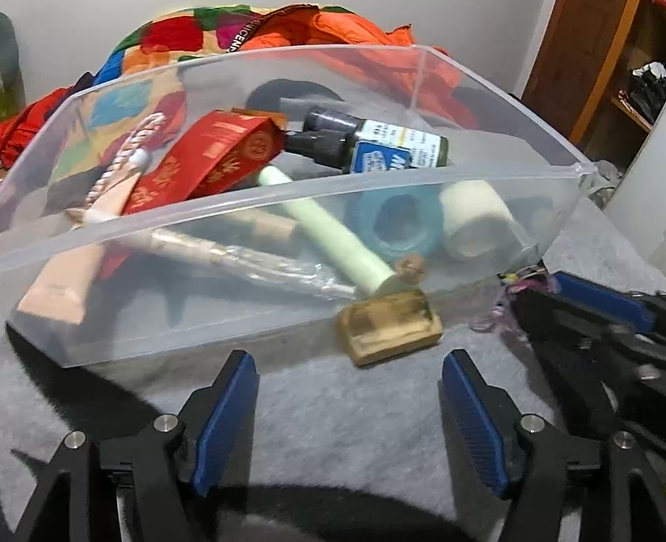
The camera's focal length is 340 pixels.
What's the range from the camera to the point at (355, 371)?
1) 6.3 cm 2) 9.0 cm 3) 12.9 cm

3) 12.9 cm

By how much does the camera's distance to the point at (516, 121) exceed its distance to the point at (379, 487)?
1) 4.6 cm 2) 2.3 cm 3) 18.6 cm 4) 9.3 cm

1) 4.6 cm

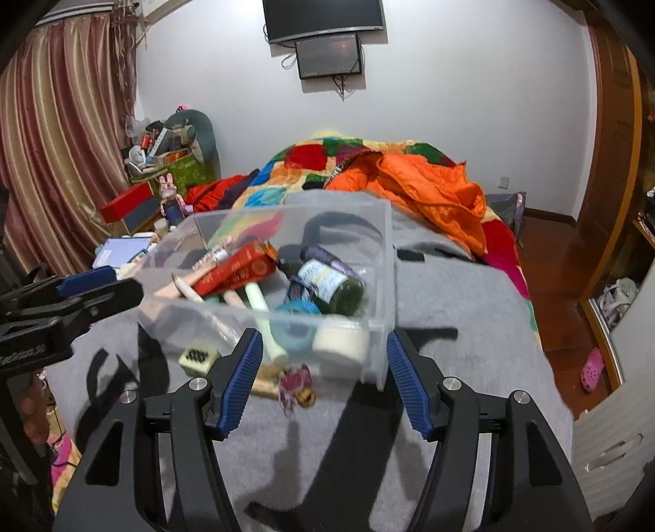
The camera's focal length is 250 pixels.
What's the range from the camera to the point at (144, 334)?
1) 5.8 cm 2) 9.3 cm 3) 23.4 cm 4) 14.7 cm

3) 23.4 cm

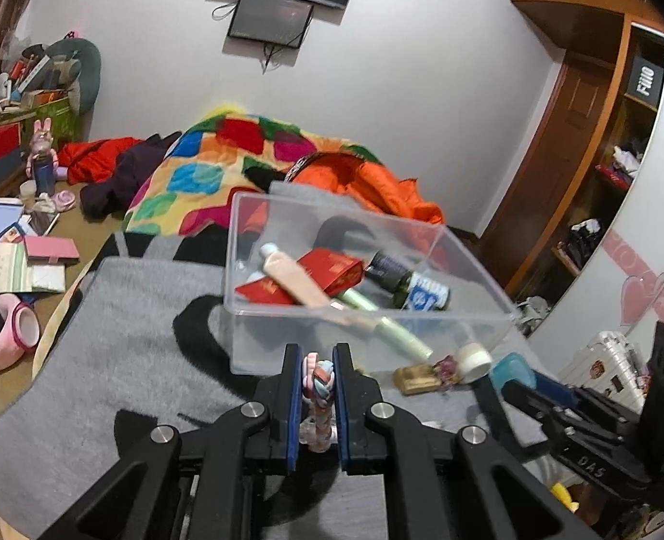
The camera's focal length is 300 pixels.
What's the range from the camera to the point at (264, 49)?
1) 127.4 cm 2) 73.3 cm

1) 127.4 cm

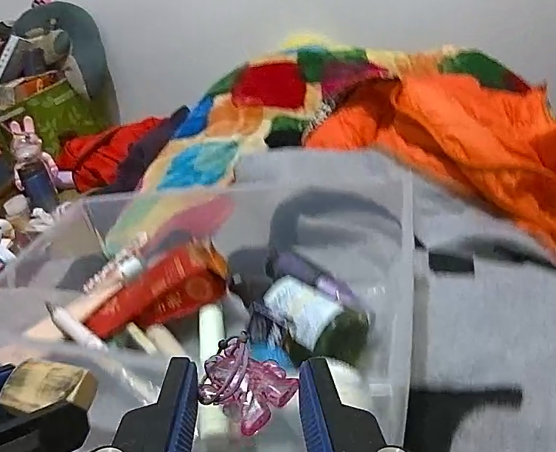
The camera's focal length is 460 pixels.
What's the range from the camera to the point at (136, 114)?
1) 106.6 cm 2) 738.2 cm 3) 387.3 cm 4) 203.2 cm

4) 203.2 cm

